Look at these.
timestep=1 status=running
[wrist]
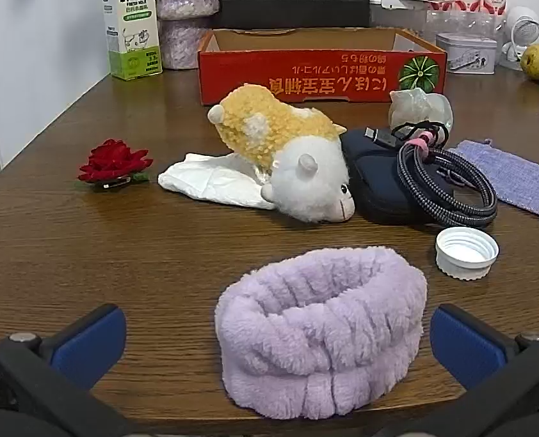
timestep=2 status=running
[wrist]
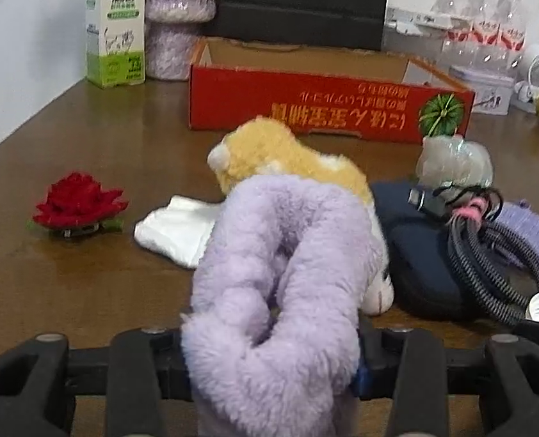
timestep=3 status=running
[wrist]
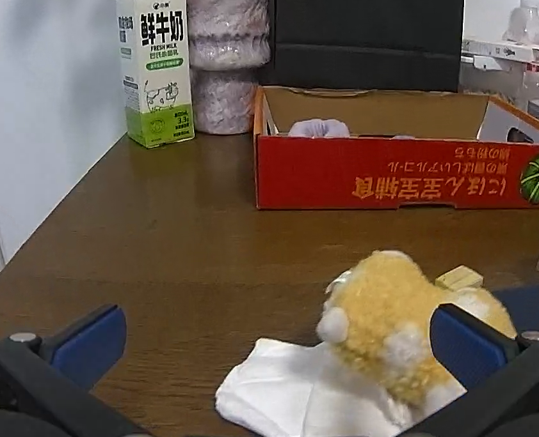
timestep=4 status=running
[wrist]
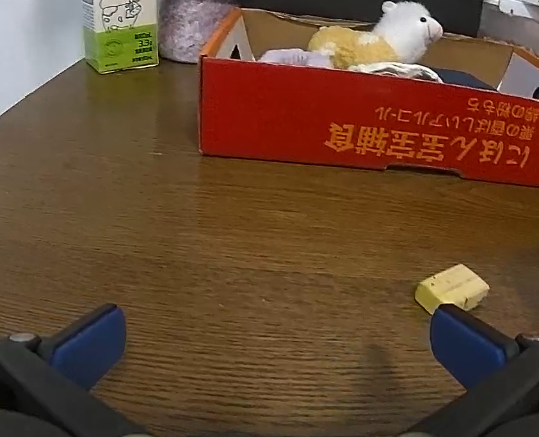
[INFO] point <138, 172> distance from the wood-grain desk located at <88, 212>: 54 millimeters
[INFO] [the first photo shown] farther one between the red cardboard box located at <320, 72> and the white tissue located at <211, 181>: the red cardboard box
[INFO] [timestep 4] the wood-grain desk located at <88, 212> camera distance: 268 millimeters
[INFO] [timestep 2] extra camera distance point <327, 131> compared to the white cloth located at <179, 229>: 222 millimeters
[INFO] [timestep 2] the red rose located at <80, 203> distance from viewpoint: 289 millimeters
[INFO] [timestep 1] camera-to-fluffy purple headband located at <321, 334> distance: 181 millimeters
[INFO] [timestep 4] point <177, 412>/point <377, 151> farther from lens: point <377, 151>
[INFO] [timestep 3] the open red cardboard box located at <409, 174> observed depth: 421 millimeters
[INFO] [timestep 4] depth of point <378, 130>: 315 millimeters
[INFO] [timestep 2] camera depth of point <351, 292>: 115 millimeters
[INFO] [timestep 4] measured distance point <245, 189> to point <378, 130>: 99 millimeters
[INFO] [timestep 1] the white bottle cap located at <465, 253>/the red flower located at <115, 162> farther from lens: the red flower
